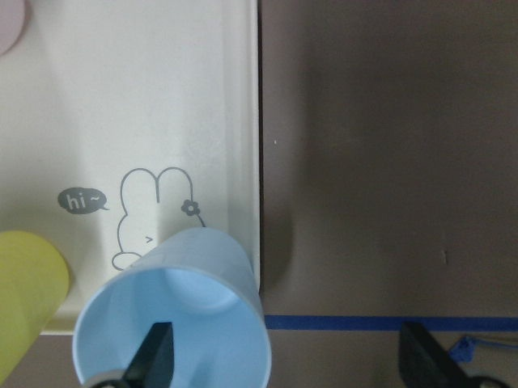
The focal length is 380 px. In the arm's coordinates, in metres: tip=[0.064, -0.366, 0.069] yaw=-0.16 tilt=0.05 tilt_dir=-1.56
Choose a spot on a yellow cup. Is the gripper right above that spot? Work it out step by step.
Yellow cup: at (33, 268)
Spot straight below the gripper: (281, 270)
Offset right in the picture: about -0.128 m
Offset up in the picture: about 0.018 m
Picture right, in the arm's axes = (cos(yaw), sin(yaw)) = (cos(-0.16), sin(-0.16)) = (0.987, -0.159)
Picture up, in the arm's axes = (-sin(yaw), cos(yaw)) = (0.159, 0.987)
Move = offset right * picture right + offset up * picture up = -0.128 * (0.987, -0.159) + 0.018 * (0.159, 0.987) = (-0.123, 0.038) m
New position = tip + move = (0.064, -0.366) + (-0.123, 0.038) = (-0.059, -0.328) m
Distance to move = sqrt((-0.123)^2 + 0.038^2) = 0.129 m
Lined up (within 0.02 m)? 0.129 >= 0.02, so no
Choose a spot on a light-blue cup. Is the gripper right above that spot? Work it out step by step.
Light-blue cup: at (193, 283)
Spot straight below the gripper: (281, 270)
Offset right in the picture: about -0.054 m
Offset up in the picture: about -0.005 m
Picture right, in the arm's axes = (cos(yaw), sin(yaw)) = (cos(-0.16), sin(-0.16)) = (0.987, -0.159)
Picture up, in the arm's axes = (-sin(yaw), cos(yaw)) = (0.159, 0.987)
Move = offset right * picture right + offset up * picture up = -0.054 * (0.987, -0.159) + (-0.005) * (0.159, 0.987) = (-0.054, 0.004) m
New position = tip + move = (0.064, -0.366) + (-0.054, 0.004) = (0.010, -0.362) m
Distance to move = sqrt((-0.054)^2 + 0.004^2) = 0.054 m
Lined up (within 0.02 m)? 0.054 >= 0.02, so no
